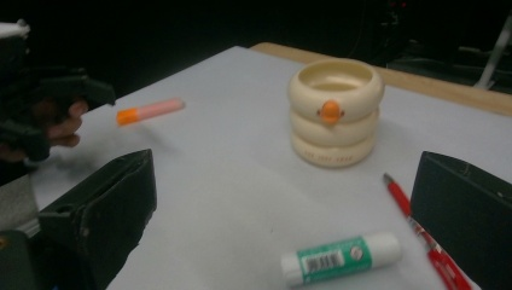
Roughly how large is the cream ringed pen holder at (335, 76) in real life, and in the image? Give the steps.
Real size ~ 12.9 cm
Opposite edges: (335, 58), (335, 166)
Apparent size = 166 - 58 = 108 px
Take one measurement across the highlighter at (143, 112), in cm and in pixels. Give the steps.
Real size ~ 11.6 cm
Opposite edges: (116, 119), (183, 102)
Apparent size = sqrt((183 - 116)**2 + (119 - 102)**2) = 69 px
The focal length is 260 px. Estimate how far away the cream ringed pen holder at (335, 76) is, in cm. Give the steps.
Distance = focal length * real size / apparent size = 260 * 12.9 / 108 = 31.1 cm
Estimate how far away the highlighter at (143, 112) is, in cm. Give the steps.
Distance = focal length * real size / apparent size = 260 * 11.6 / 69 = 43.7 cm
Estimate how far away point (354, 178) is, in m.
0.297
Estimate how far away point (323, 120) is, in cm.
26.4
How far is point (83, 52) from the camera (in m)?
0.796
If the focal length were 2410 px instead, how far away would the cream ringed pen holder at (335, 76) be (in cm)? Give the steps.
Distance = focal length * real size / apparent size = 2410 * 12.9 / 108 = 287.9 cm
